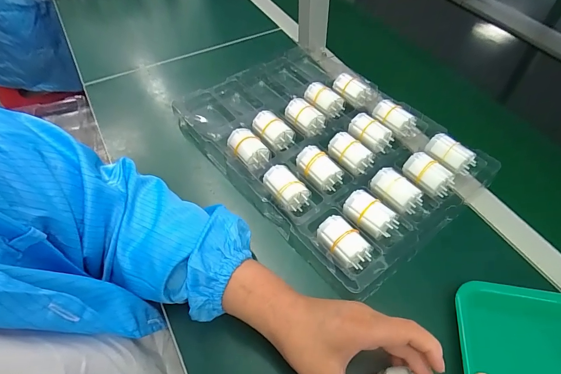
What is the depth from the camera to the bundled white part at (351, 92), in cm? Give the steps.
Edge pixels: (336, 77), (369, 103)
Physical size across the view ≈ 6.9 cm
Apparent size = √((369 − 336)² + (103 − 77)²) = 42 px
Focal length ≈ 320 px
Depth = focal length × physical size ÷ apparent size = 320 × 6.9 ÷ 42 = 52.6 cm
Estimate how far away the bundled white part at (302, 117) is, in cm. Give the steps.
Edge pixels: (288, 104), (321, 131)
Physical size across the view ≈ 6.6 cm
Apparent size = √((321 − 288)² + (131 − 104)²) = 43 px
Depth = focal length × physical size ÷ apparent size = 320 × 6.6 ÷ 43 = 49.1 cm
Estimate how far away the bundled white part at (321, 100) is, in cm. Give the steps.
Edge pixels: (307, 86), (341, 111)
Physical size across the view ≈ 6.6 cm
Apparent size = √((341 − 307)² + (111 − 86)²) = 42 px
Depth = focal length × physical size ÷ apparent size = 320 × 6.6 ÷ 42 = 50.3 cm
